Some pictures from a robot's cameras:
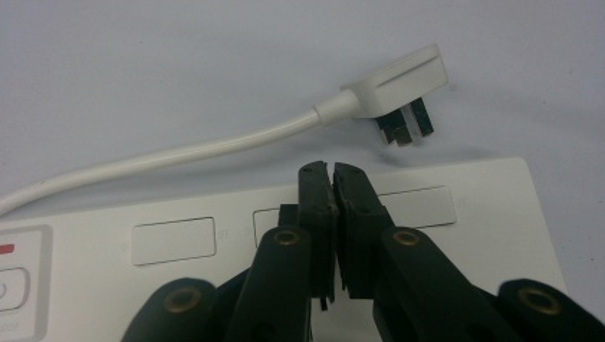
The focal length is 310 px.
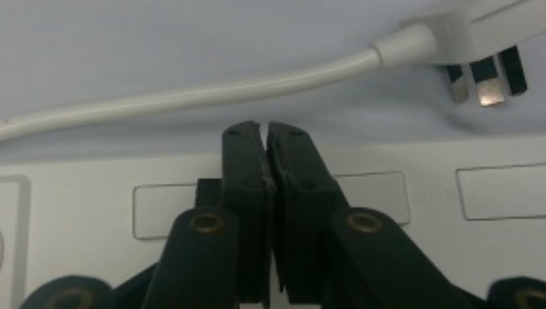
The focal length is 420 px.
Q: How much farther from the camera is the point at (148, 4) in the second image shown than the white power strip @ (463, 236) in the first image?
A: 36 millimeters
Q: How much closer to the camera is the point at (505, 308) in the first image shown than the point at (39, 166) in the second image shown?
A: 55 millimeters
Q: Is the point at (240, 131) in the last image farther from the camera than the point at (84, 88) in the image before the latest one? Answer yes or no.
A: no
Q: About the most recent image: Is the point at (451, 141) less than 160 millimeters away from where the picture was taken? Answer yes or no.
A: yes
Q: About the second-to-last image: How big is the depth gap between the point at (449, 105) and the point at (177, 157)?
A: 23 millimeters
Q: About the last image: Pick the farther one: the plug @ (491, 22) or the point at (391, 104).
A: the point at (391, 104)
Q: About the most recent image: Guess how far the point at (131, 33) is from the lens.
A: 146 millimeters
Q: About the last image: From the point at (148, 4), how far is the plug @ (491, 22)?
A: 112 millimeters
